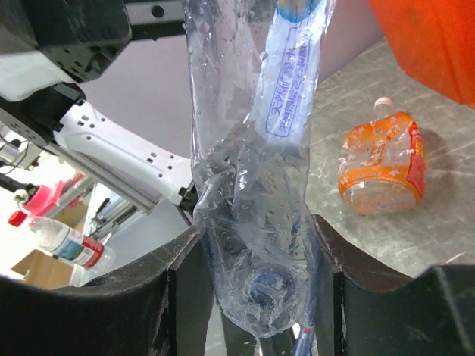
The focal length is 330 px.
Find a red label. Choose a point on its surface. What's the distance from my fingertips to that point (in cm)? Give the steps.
Where the fingertips would meet: at (265, 221), depth ≈ 14.9 cm
Red label: at (90, 242), depth ≈ 76.0 cm
Ahead = object depth − fingertip depth = 76.0 − 14.9 = 61.1 cm
Right of the fingertips ≈ -43.1 cm
Down from the fingertips ≈ 12.7 cm
Straight-line distance = √(ahead² + right² + down²) = √(61.1² + (-43.1)² + 12.7²) = 75.8 cm
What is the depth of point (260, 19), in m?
0.105
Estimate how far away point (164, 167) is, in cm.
48.1
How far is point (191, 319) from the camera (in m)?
0.101
